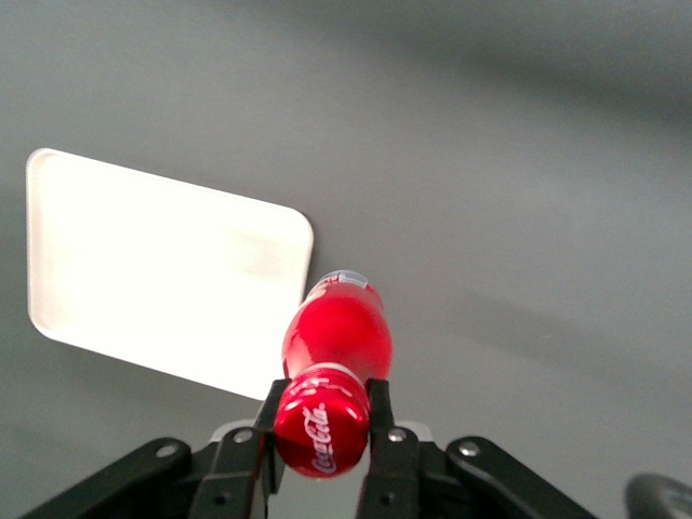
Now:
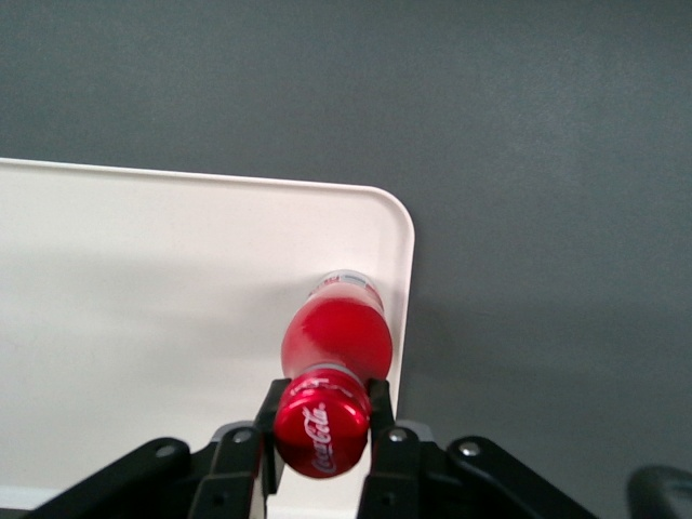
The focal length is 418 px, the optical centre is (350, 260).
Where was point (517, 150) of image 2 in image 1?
[390, 204]
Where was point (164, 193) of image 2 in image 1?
[186, 198]
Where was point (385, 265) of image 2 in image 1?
[305, 259]
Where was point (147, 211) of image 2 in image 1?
[176, 207]
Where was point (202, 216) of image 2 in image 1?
[205, 214]
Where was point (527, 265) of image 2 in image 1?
[389, 273]
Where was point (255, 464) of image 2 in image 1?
on the gripper
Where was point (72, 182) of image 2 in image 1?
[137, 184]
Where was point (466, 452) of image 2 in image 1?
on the gripper
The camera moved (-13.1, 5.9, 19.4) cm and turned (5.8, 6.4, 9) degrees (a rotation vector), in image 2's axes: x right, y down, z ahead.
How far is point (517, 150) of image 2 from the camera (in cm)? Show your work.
Same point in image 1: (390, 204)
Lens distortion: small
With the camera's turn undone = (390, 204) rotated by (-5.8, -6.4, -9) degrees = (337, 245)
Disparity in x = 337 − 517 = -180 px
Pixels from centre = 337 − 350 = -13 px
Depth = (focal length × move right − pixels from centre × move ahead) / disparity = (418 × (-13.1) − (-13) × 19.4) / (-180) = (-5475.8 − (-252.2)) / (-180) = -5223.6 / (-180) = 29.0 cm
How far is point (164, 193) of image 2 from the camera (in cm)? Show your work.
Same point in image 1: (186, 198)
Lens distortion: small
With the camera's turn undone = (186, 198) rotated by (-5.8, -6.4, -9) degrees = (126, 270)
Disparity in y = 270 − 193 = 77 px
Pixels from centre = 270 − 260 = 10 px
Depth = (focal length × move down − pixels from centre × move ahead) / disparity = (418 × 5.9 − 10 × 19.4) / 77 = (2466.2 − 194) / 77 = 2272.2 / 77 = 29.5 cm
